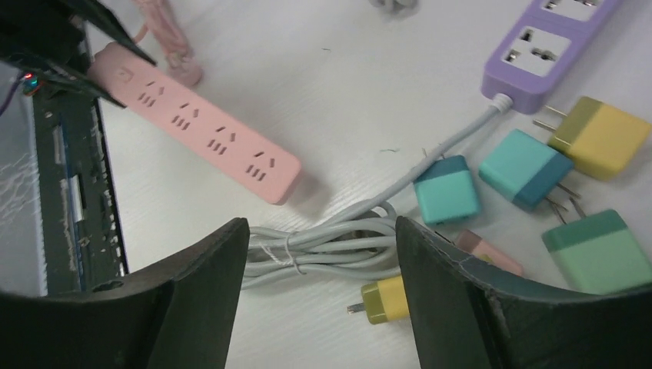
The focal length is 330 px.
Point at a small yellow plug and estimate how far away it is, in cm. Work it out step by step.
Location: (387, 300)
Edges: (372, 283), (381, 323)
Size in pixels = sqrt((381 - 372)**2 + (323 - 283)**2) = 41 px
True size ~ 2.6 cm
Depth = focal length * true size / size in pixels = 330 * 2.6 / 41 = 20.9 cm
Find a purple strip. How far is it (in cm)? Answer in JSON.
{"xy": [550, 46], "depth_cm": 23.9}
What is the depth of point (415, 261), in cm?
11.5
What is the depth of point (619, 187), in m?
0.228
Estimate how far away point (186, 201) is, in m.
0.360
